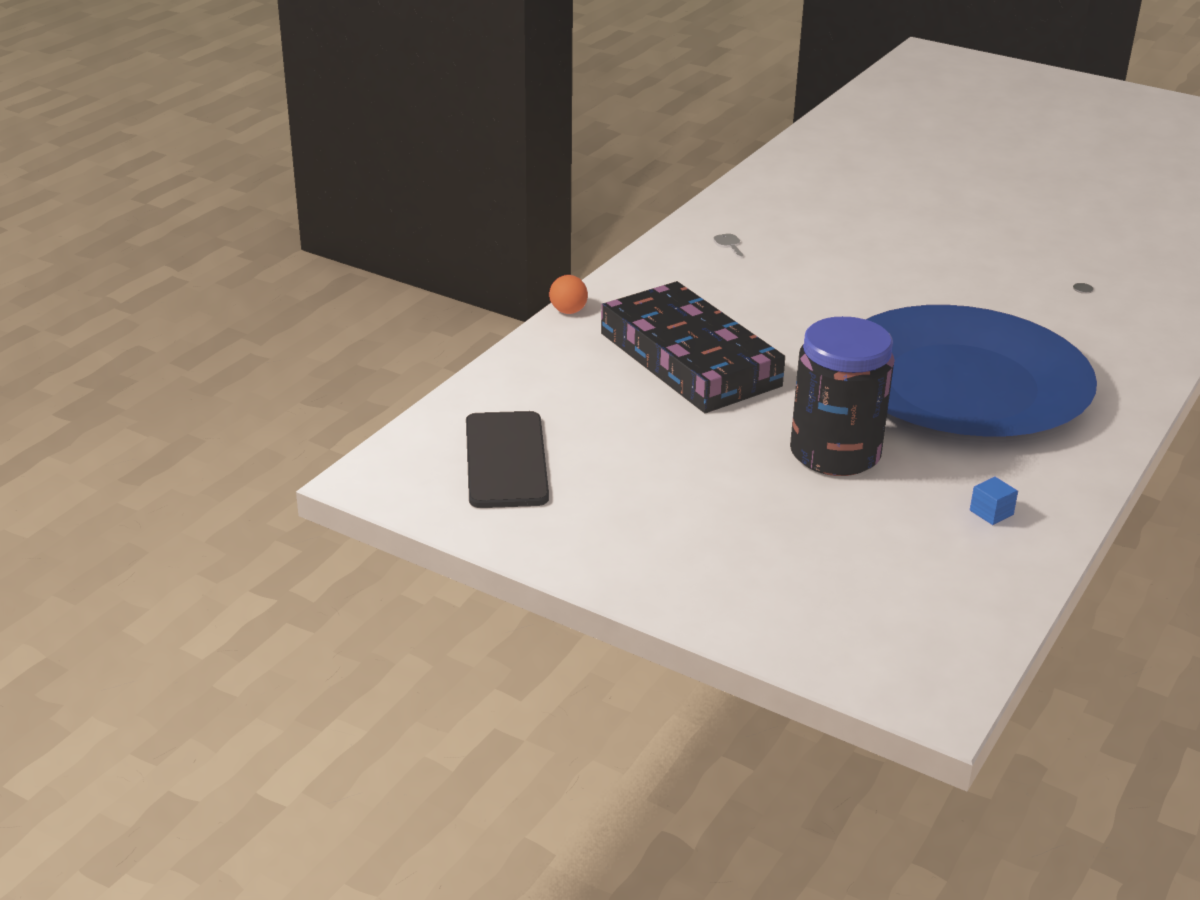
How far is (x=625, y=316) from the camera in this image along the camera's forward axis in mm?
1612

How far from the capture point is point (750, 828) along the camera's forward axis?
1.915m

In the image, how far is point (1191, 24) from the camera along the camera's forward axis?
4.313 metres

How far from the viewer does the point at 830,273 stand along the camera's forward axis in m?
1.773

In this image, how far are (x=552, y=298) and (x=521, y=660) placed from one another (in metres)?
0.654

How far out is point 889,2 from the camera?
3.205 m

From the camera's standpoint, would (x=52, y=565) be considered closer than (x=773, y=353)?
No

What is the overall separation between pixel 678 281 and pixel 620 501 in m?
0.414

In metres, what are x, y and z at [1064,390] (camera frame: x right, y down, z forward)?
(0.444, -0.057, 1.554)

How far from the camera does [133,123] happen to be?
364.0 cm

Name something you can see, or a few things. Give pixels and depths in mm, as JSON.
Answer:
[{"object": "cube", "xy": [993, 500], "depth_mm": 1379}, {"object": "key", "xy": [728, 243], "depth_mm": 1822}]

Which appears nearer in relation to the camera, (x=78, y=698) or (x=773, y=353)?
(x=773, y=353)

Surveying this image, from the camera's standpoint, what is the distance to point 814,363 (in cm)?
140.1

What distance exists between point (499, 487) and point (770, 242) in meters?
0.572

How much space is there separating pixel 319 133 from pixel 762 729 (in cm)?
148.1

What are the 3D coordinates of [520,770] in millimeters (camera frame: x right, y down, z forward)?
(-97, 392, 1988)

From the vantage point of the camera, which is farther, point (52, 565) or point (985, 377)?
point (52, 565)

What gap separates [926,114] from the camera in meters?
2.156
